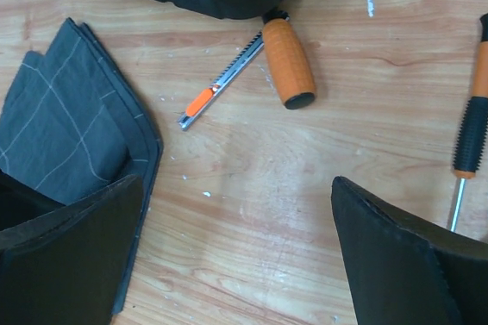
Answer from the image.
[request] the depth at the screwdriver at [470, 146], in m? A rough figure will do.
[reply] 0.18 m.
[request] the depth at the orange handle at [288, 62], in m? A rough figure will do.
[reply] 0.22 m.
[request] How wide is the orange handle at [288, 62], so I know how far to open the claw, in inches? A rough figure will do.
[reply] 1 in.
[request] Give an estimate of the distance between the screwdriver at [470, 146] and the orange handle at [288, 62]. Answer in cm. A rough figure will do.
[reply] 12 cm.
